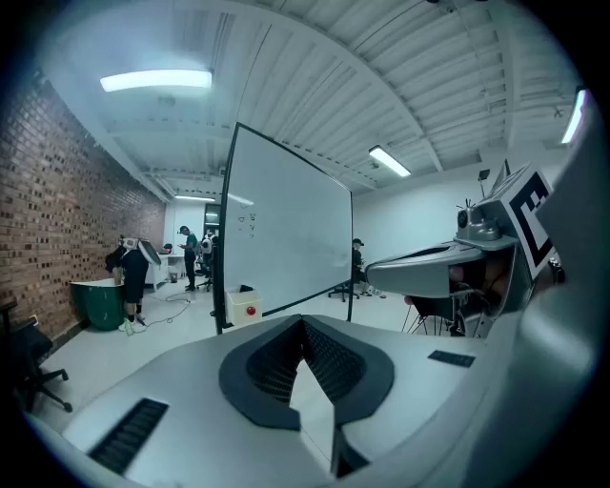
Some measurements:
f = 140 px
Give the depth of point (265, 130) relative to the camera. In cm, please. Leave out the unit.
202.6
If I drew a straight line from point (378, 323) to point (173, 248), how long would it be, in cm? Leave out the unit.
528.7
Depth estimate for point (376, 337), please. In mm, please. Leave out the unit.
66
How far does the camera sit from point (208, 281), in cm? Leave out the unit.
320.3
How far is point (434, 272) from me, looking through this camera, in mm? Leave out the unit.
79
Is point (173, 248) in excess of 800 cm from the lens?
no
